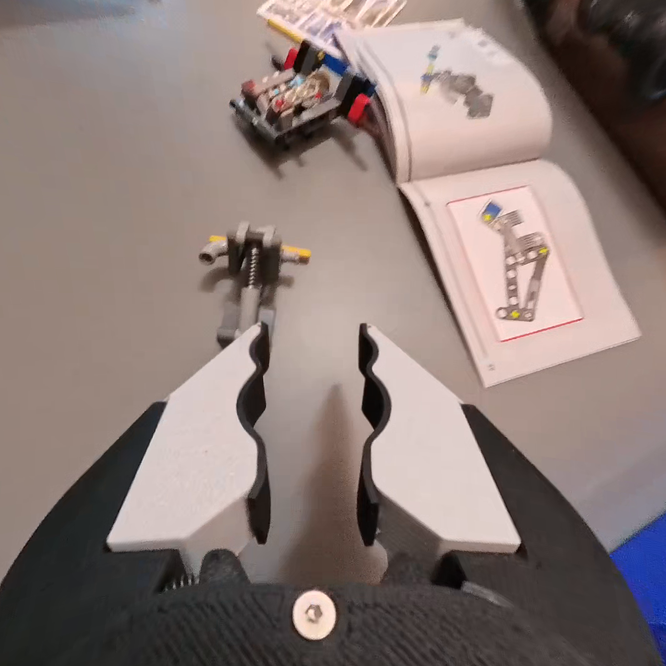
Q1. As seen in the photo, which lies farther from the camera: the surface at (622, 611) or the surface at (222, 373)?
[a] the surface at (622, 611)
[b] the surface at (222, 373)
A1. b

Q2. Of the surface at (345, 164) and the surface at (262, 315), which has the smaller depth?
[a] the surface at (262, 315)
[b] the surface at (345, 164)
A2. a

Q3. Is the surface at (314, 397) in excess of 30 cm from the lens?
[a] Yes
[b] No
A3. b

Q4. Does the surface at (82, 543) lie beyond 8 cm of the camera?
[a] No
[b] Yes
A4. a

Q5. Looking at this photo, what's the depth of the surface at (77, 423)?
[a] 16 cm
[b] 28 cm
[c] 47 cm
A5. a

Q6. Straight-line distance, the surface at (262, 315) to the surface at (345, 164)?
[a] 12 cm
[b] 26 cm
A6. a

